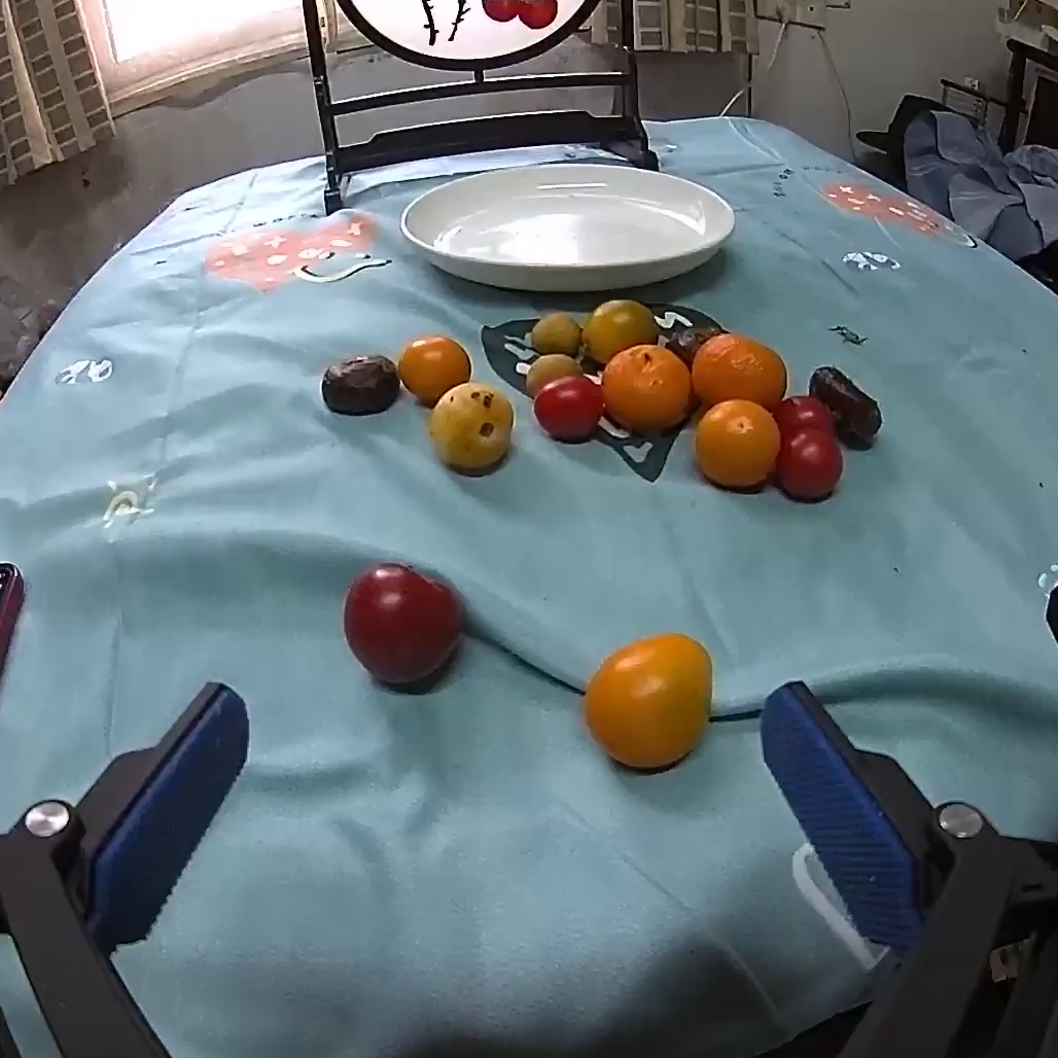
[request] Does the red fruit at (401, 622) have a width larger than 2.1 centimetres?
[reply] Yes.
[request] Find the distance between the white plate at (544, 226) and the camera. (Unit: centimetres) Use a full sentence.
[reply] In camera coordinates, the white plate at (544, 226) has a depth of 48.7 centimetres.
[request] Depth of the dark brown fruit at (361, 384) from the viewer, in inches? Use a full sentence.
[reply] The distance between the lens and the dark brown fruit at (361, 384) is 12.4 inches.
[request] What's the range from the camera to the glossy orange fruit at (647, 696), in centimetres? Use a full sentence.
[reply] The estimated depth of the glossy orange fruit at (647, 696) from the camera is 16.9 centimetres.
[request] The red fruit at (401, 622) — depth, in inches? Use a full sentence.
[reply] In this image, the depth of the red fruit at (401, 622) is roughly 7.7 inches.
